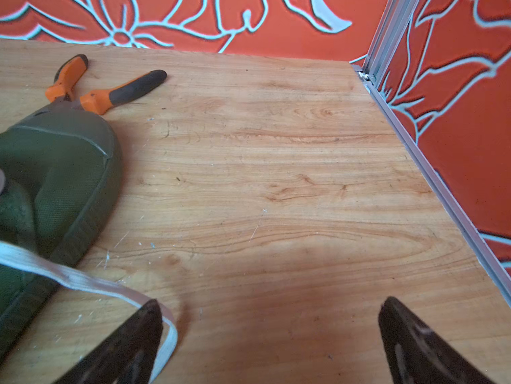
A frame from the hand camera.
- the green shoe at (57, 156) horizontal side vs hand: Left
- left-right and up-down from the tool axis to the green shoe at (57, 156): Left 0.16m, up 0.03m
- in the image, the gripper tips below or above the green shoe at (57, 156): Below
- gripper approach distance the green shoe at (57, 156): 0.09m
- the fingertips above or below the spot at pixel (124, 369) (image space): Above
